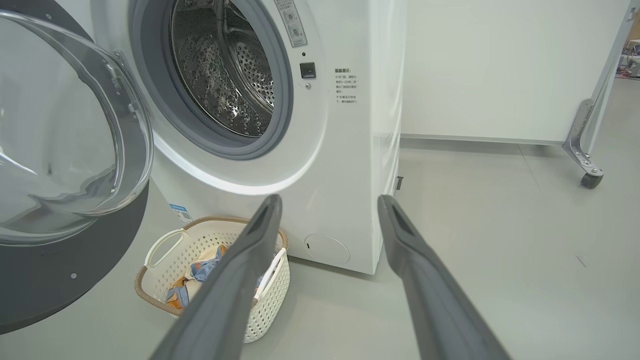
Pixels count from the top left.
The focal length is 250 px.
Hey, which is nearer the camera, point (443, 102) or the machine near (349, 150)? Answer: the machine near (349, 150)
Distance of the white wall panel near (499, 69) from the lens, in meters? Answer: 0.765 m
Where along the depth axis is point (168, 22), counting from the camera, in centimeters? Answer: 45.5 cm
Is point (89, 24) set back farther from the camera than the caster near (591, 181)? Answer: no
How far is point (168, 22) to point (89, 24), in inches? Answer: 5.3 in
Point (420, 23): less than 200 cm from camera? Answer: yes
